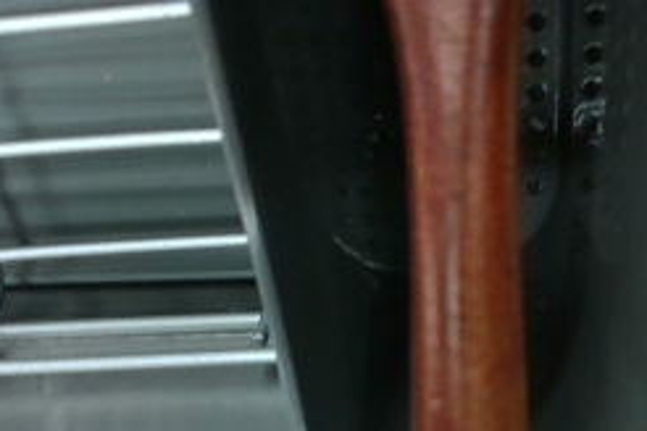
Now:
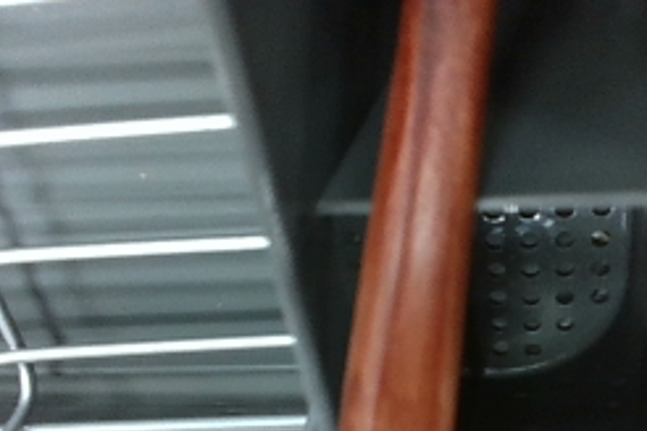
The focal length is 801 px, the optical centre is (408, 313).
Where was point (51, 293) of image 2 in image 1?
[20, 200]
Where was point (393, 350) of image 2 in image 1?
moved
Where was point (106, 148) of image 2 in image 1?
[72, 48]
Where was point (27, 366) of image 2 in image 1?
out of view
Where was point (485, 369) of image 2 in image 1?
hidden
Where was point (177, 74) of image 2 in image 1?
out of view
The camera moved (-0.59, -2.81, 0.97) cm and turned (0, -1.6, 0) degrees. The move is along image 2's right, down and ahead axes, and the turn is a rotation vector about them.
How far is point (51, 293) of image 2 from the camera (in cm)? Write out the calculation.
In image 1: (20, 200)
Lens distortion: small
Without the rotation = (20, 200) rotated by (0, 1.6, 0) degrees = (47, 201)
Disparity in y = 201 - 293 = -92 px
Pixels from centre = 201 - 313 = -112 px
Depth = (focal length * move down - pixels from centre * move ahead) / disparity = (801 * (-2.81) - (-112) * 0.97) / (-92) = (-2250.81 - (-108.64)) / (-92) = -2142.17 / (-92) = 23.3 cm
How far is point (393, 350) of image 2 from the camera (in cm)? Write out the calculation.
In image 1: it moved, so can't triangulate
Estimated depth: about 7.8 cm
